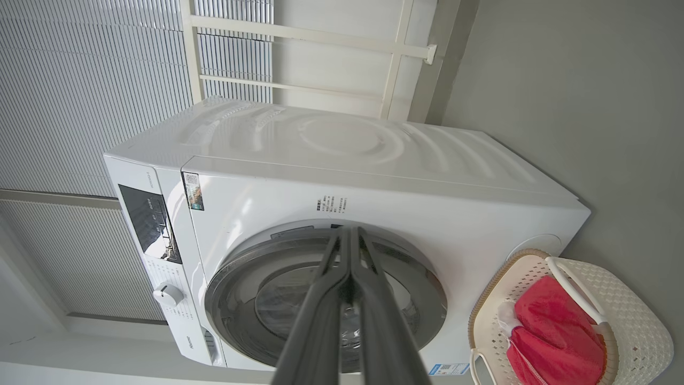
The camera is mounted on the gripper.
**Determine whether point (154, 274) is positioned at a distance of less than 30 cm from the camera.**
nope

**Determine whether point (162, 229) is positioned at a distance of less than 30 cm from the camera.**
nope

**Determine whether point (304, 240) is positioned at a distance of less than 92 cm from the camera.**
yep

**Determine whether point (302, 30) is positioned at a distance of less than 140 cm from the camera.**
yep

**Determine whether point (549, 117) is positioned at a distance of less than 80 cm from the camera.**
yep

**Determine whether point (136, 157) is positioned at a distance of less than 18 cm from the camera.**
nope

